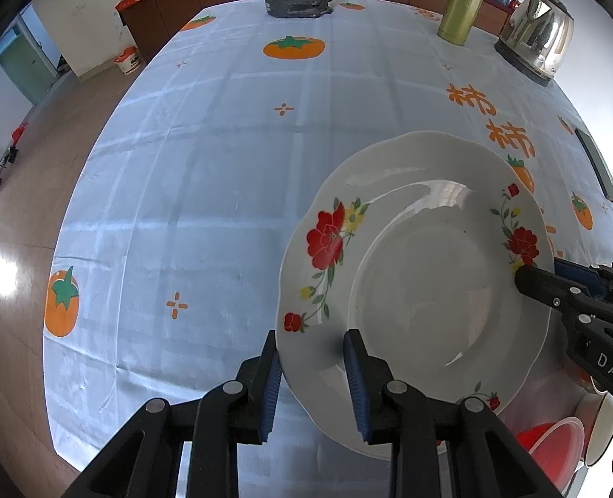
[request] How far away from the viewer does point column 324, row 127 sit? Measure in mm. Tell me briefly.
[reply] It's about 239mm away.
[request] Does point column 310, row 110 lie beyond 150mm of the camera? Yes or no?
[reply] yes
[request] Camera distance of the worktop near column 206, row 198? Measure in mm. Tell me briefly.
[reply] Maybe 218mm.
[request] Please give distance of the worktop near column 206, row 198 from point column 310, row 110. Measure in mm. Tell me briefly.
[reply] Approximately 139mm.
[request] Length of the straight line joining point column 324, row 127 and point column 309, row 342? Measure in mm. Tell me briefly.
[reply] Approximately 208mm.
[request] Determine whether point column 210, row 462 is positioned farther from the camera than point column 165, row 237. Yes or no?
[reply] no
[request] What depth would a depth sensor at the camera report for point column 399, row 345? Measure in mm. Tell me briefly.
[reply] Depth: 127mm.
